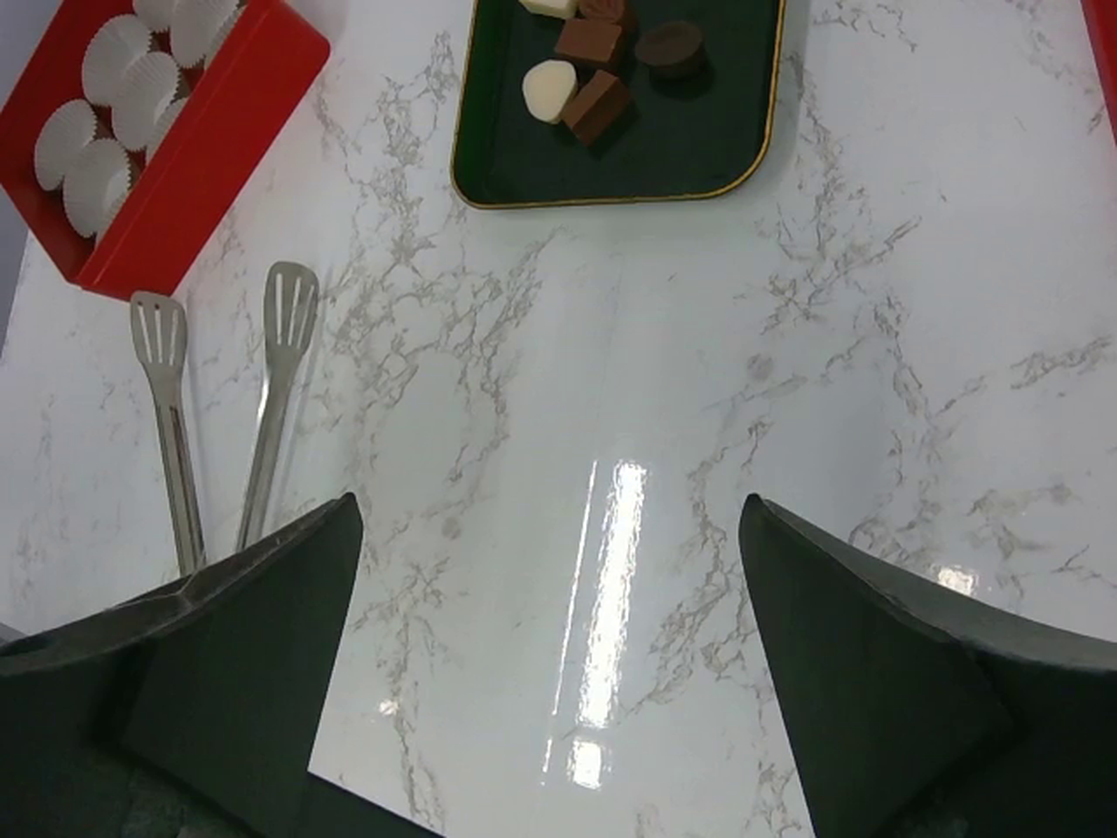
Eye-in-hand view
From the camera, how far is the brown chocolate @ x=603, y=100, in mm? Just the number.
363
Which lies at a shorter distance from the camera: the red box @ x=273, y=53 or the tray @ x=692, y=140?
tray
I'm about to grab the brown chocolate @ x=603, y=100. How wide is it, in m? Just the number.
0.024
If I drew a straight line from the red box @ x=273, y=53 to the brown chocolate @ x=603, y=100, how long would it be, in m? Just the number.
0.246
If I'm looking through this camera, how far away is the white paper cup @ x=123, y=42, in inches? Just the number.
21.2
